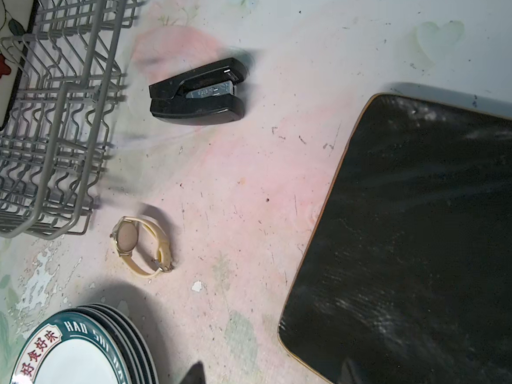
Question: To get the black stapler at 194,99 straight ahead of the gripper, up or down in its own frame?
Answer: up

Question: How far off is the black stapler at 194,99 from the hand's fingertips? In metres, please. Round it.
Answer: 0.25m

